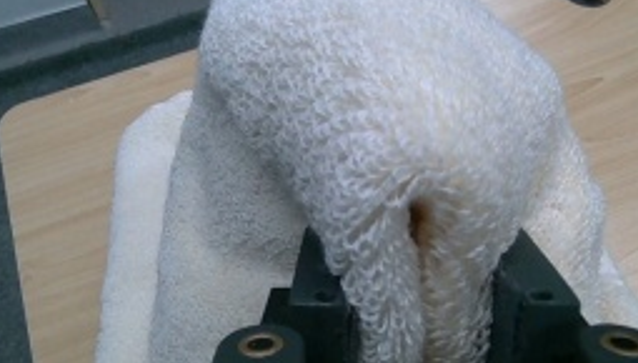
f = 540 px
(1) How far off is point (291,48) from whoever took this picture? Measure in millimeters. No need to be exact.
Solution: 89 millimeters
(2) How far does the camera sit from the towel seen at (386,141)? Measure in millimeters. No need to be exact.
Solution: 78 millimeters
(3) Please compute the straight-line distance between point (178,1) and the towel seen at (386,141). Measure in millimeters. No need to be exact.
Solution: 1512 millimeters
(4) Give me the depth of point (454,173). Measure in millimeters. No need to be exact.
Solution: 79 millimeters
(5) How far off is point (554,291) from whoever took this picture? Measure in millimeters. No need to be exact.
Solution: 76 millimeters
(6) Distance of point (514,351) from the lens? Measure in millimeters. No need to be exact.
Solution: 77 millimeters
